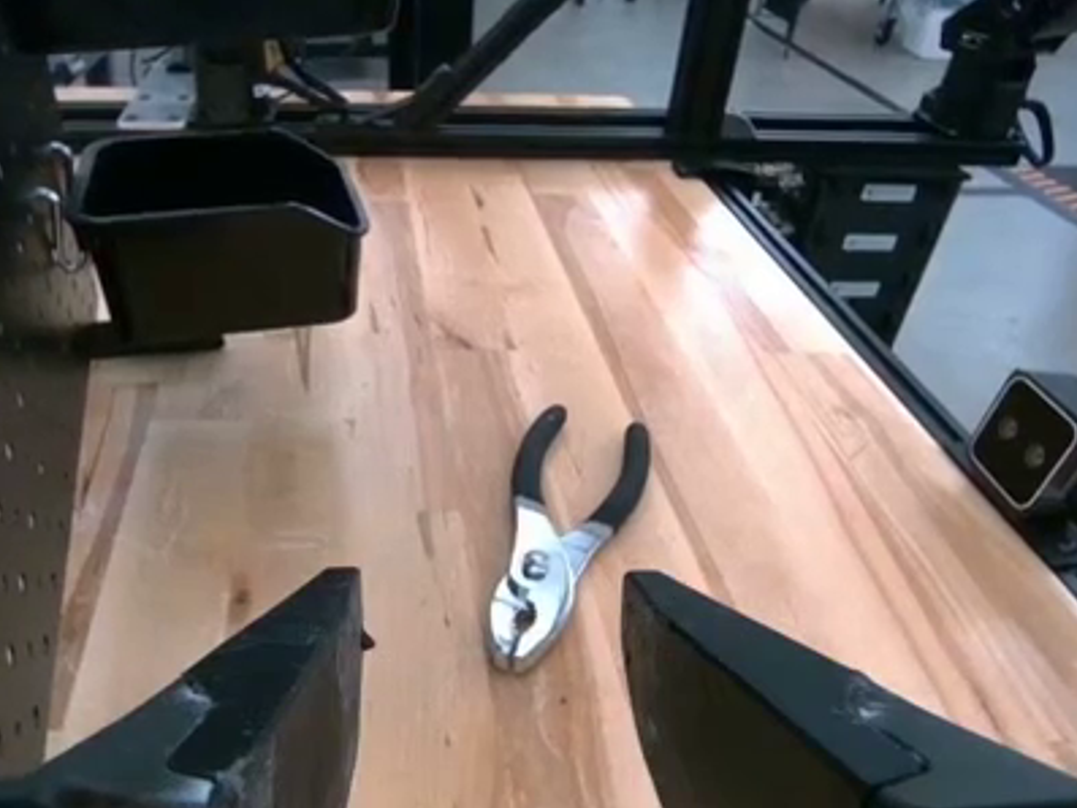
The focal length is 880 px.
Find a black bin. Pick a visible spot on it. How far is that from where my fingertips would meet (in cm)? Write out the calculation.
Where the fingertips would meet: pixel (504, 619), depth ≈ 11.0 cm
Black bin: pixel (212, 226), depth ≈ 31.5 cm
Ahead = object depth - fingertip depth = 31.5 - 11.0 = 20.5 cm
Right of the fingertips ≈ -8.6 cm
Down from the fingertips ≈ -10.5 cm
Distance = √(ahead² + right² + down²) = √(20.5² + (-8.6)² + (-10.5)²) = 24.6 cm
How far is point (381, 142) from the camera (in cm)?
67.3
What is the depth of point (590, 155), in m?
0.690
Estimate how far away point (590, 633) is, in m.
0.302
